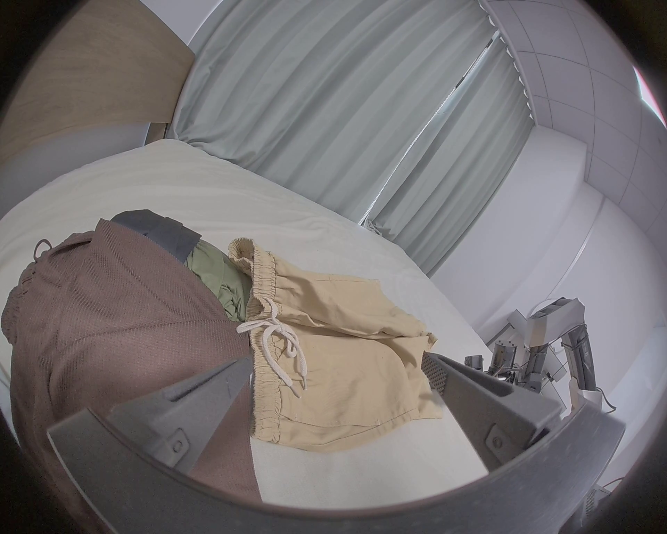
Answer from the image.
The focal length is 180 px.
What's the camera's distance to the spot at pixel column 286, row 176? roughly 103.4 cm
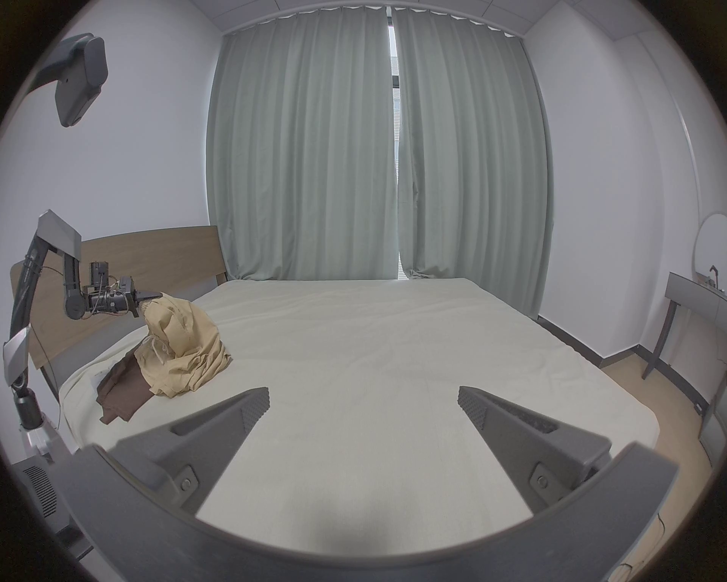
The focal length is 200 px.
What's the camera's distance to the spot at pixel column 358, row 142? roughly 116.6 cm
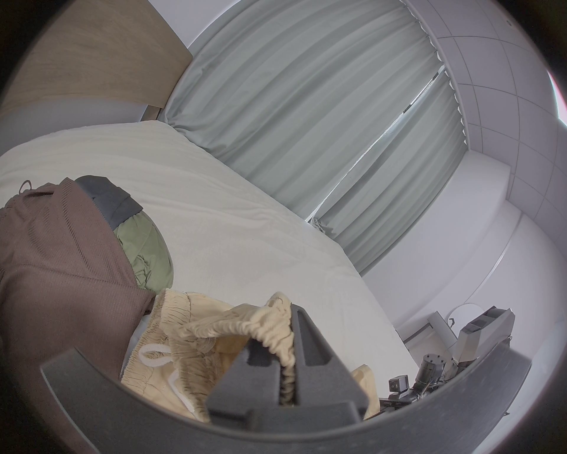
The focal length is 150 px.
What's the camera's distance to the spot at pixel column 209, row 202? roughly 48.8 cm
